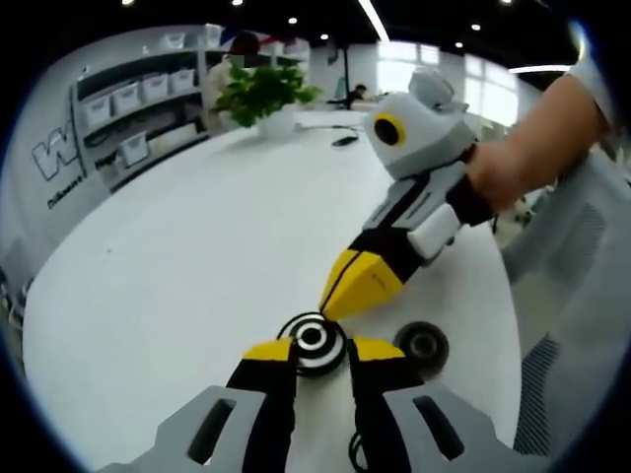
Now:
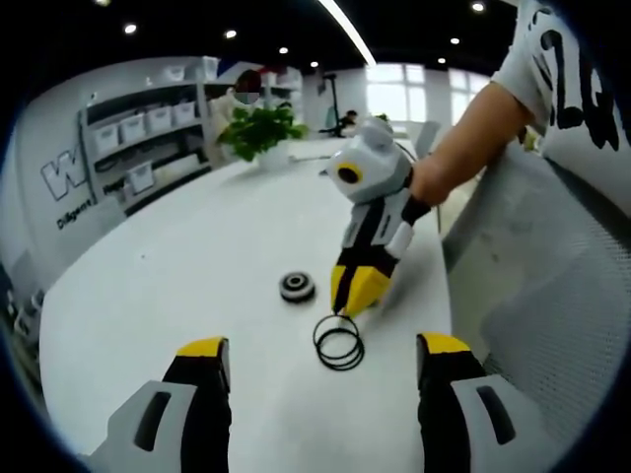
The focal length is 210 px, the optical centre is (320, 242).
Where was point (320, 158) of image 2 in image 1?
[333, 127]
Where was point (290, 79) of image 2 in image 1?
[298, 49]
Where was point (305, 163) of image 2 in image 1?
[314, 131]
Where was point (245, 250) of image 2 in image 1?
[231, 251]
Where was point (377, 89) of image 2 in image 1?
[388, 66]
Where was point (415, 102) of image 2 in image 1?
hidden
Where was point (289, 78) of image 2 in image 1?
[297, 48]
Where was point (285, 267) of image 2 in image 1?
[293, 288]
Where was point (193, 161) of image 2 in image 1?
[190, 130]
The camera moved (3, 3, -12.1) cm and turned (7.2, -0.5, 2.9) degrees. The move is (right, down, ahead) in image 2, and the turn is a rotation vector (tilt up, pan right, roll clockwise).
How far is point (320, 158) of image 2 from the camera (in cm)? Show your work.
Same point in image 1: (333, 127)
Lens distortion: too large to triangulate
Depth ≈ 97.3 cm
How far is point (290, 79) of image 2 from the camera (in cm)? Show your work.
Same point in image 1: (298, 49)
Lens distortion: too large to triangulate
Depth ≈ 343.3 cm
